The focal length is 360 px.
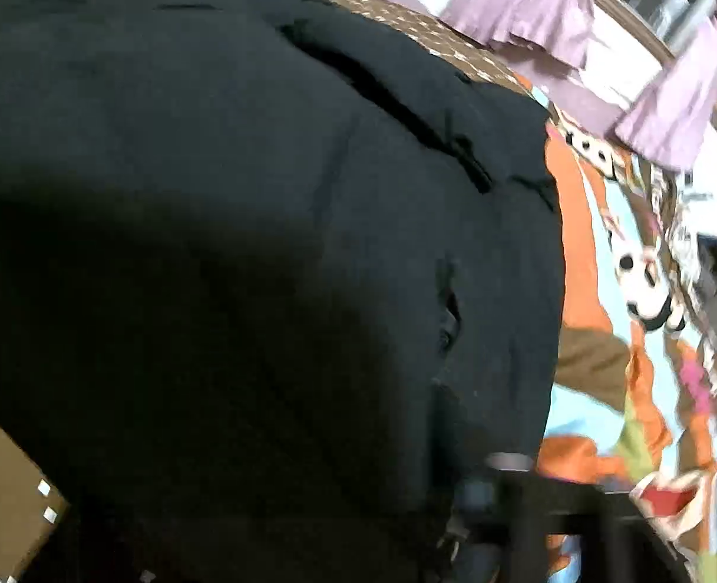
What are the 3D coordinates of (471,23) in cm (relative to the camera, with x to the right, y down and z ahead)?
(37.9, -89.6, 92.1)

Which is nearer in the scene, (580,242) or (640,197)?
(580,242)

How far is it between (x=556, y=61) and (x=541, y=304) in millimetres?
1223

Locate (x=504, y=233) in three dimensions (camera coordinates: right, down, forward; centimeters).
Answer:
(11.0, -4.4, 25.5)

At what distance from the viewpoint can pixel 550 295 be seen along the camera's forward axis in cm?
24.4

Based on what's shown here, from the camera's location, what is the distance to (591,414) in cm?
24.7

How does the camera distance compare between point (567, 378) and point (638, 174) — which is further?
point (638, 174)

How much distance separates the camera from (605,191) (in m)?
0.757

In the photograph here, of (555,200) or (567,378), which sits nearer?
(567,378)

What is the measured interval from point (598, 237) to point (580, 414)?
9.48 inches

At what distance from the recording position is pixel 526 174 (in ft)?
1.016

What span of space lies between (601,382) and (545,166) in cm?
22.9

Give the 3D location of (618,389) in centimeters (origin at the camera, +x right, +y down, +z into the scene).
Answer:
(23.7, 8.7, 25.8)

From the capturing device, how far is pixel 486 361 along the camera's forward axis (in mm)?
184

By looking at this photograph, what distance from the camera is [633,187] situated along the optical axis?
0.856 m

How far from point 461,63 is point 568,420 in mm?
612

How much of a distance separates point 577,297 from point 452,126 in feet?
0.638

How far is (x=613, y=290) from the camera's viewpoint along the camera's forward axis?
329mm

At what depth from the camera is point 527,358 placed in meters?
0.208

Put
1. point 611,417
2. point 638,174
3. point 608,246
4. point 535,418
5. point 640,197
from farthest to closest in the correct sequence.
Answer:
point 638,174 > point 640,197 > point 608,246 > point 611,417 > point 535,418

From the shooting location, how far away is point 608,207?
0.697m

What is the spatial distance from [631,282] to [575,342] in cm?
37.0

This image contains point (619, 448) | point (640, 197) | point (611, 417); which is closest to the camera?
point (611, 417)
